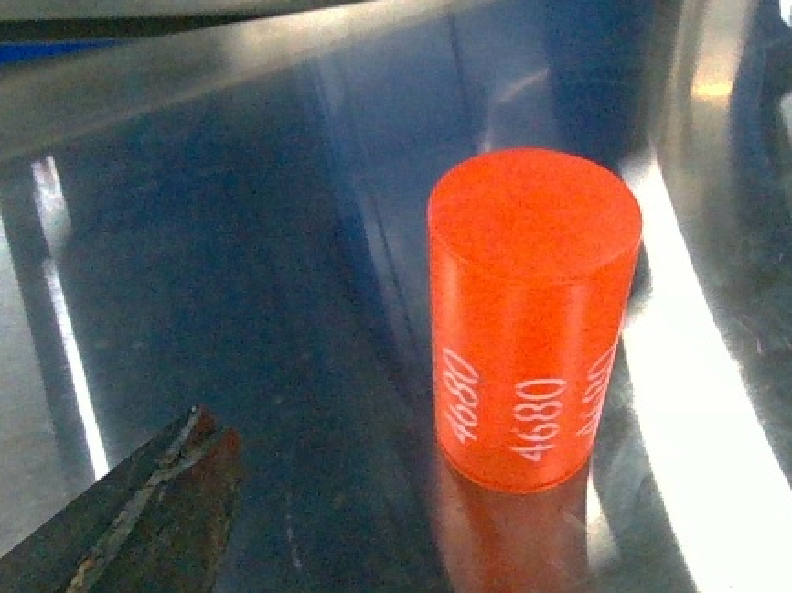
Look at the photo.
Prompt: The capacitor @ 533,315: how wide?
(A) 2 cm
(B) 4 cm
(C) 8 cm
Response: B

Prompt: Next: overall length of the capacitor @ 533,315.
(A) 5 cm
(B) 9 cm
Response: B

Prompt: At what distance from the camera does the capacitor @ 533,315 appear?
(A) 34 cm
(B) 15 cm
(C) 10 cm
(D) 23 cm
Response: B

